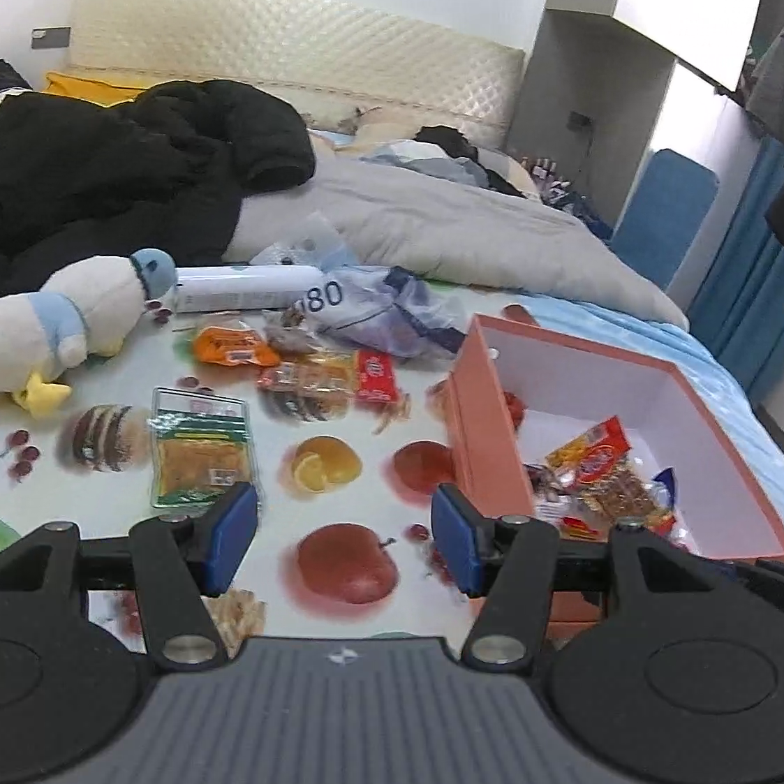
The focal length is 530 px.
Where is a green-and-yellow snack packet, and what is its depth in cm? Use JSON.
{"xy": [202, 448], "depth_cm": 48.8}
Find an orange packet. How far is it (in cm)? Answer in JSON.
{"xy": [232, 347], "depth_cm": 58.9}
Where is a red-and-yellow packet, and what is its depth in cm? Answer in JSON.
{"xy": [340, 378], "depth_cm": 62.5}
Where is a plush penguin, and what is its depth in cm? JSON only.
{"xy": [68, 322], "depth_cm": 46.8}
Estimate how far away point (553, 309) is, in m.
0.931
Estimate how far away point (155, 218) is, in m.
0.707
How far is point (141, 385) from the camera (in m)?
0.548
